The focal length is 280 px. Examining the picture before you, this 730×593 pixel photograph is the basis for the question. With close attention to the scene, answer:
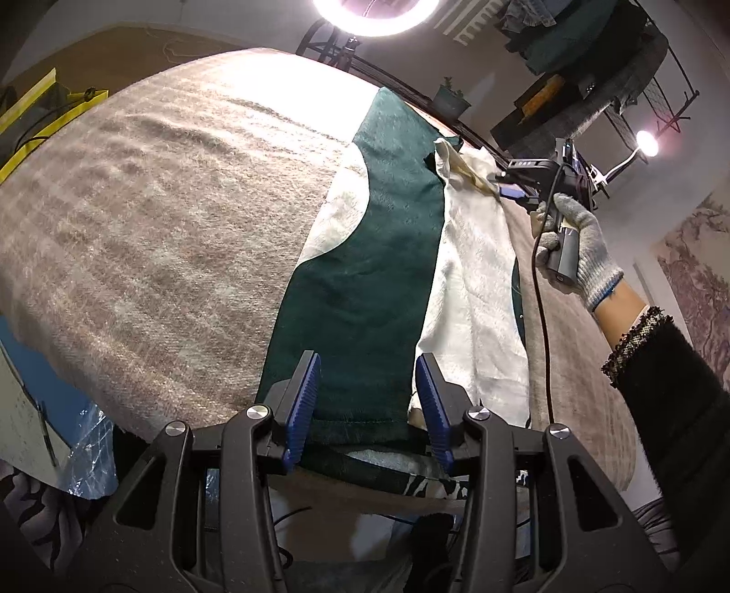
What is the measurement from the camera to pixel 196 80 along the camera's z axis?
236 millimetres

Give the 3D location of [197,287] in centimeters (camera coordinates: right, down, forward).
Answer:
(-9.1, -0.1, 13.3)

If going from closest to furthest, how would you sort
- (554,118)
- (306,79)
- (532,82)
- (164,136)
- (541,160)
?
(164,136)
(541,160)
(306,79)
(554,118)
(532,82)

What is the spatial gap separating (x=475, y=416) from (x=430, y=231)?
19.5 centimetres

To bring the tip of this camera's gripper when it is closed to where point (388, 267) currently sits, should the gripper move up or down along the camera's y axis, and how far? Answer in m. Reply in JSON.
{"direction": "up", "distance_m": 0.051}

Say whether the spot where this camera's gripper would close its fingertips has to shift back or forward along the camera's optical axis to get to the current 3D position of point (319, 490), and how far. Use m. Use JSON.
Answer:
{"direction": "back", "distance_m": 0.024}

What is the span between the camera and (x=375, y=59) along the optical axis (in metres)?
1.086

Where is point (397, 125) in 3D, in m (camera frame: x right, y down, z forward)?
(0.048, -0.246, 0.366)

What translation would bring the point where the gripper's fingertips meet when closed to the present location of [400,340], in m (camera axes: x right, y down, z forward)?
(0.022, -0.004, 0.040)

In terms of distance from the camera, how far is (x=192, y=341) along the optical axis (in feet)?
0.388

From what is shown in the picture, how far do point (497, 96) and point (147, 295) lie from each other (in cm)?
162.8

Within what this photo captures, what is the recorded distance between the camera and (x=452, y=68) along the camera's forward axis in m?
1.042

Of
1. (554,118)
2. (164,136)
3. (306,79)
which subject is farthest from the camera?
(554,118)

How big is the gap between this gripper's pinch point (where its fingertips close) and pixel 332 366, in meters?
0.020

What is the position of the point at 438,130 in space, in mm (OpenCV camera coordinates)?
(138, -304, 461)

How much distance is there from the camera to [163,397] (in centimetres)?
9.7

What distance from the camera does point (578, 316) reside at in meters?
0.383

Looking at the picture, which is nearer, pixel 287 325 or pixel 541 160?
pixel 287 325

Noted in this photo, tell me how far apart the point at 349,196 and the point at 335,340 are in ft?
0.398

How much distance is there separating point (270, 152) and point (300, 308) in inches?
5.97

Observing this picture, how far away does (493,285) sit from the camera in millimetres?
257

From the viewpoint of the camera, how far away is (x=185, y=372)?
10.9cm

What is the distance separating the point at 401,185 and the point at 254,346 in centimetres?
21.1

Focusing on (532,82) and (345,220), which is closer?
(345,220)

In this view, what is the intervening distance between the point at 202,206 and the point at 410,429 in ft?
0.619

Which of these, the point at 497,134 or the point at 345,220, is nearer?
the point at 345,220

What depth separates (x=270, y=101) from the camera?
0.263m
